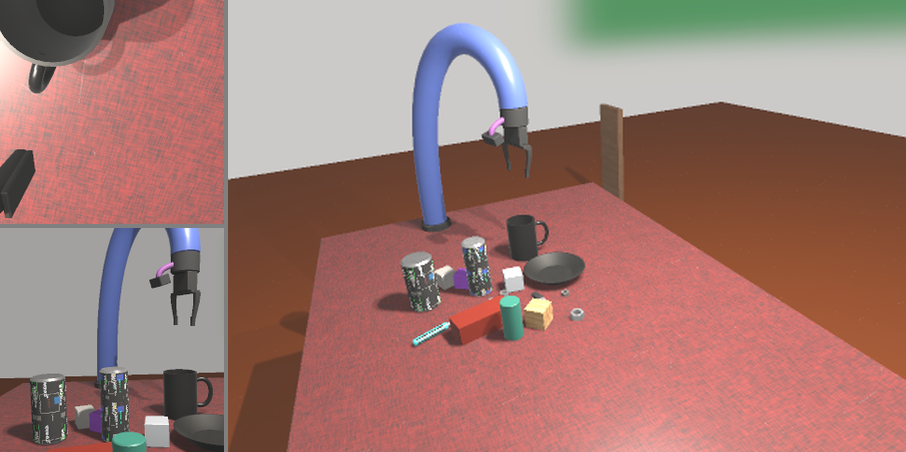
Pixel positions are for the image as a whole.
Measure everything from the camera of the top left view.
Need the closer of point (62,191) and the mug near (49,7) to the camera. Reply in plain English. Looks like the mug near (49,7).
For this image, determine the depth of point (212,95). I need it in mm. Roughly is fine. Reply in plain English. Around 320 mm.
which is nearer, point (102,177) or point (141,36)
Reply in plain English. Point (141,36) is the nearer one.
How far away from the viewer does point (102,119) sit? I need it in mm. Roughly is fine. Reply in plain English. Estimated at 336 mm.
